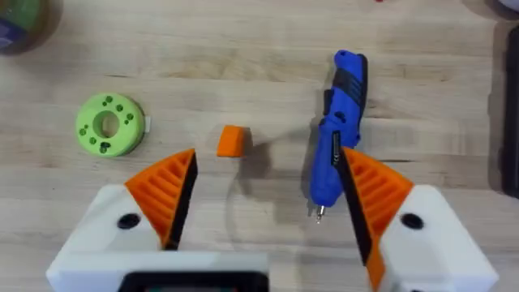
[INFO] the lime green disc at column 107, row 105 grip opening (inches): 3.6
